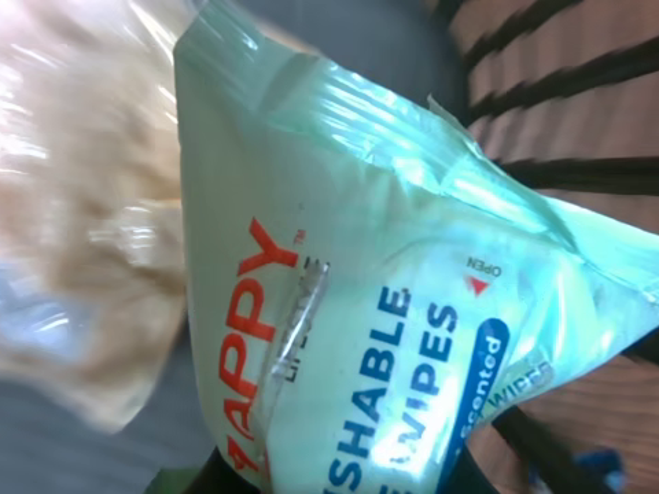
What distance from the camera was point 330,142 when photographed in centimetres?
7.4

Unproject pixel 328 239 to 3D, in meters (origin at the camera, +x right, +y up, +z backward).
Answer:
(0.000, 0.001, -0.068)

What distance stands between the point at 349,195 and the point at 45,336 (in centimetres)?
21.1

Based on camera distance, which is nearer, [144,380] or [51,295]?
[51,295]

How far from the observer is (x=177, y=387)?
0.25 metres

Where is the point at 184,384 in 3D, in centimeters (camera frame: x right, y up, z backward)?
(-8.2, -7.8, -25.2)

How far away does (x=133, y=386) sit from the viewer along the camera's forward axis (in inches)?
9.55

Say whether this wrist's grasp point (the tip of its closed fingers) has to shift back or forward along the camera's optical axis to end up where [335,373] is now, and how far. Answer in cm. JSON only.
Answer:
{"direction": "back", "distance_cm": 3.0}

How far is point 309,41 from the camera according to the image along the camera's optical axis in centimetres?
26.0

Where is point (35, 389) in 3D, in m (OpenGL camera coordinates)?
(-0.161, -0.078, -0.242)

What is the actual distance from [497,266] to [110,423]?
0.824 feet

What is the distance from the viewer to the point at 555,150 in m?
0.28

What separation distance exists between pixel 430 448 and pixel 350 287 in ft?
0.09

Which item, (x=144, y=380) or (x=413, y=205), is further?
(x=144, y=380)

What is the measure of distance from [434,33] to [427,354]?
251 mm

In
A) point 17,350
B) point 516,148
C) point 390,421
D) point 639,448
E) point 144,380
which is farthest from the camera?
point 639,448

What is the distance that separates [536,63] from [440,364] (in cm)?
26.7

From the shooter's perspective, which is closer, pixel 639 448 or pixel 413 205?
pixel 413 205

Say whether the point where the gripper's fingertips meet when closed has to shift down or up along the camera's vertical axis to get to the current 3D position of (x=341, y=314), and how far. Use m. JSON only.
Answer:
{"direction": "up", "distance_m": 0.024}

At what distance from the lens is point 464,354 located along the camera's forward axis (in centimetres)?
6.7

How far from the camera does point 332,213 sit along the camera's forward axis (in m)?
0.07

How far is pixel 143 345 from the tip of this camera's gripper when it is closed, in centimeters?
17.2

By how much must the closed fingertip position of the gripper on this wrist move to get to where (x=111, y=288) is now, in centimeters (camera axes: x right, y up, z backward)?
(-11.1, 1.3, -13.2)

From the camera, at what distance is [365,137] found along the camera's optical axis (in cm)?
7.6

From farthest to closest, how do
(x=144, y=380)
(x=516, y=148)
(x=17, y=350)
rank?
(x=516, y=148), (x=144, y=380), (x=17, y=350)

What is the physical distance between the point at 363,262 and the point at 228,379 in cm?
2.8

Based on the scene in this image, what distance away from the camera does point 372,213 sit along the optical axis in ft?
0.23
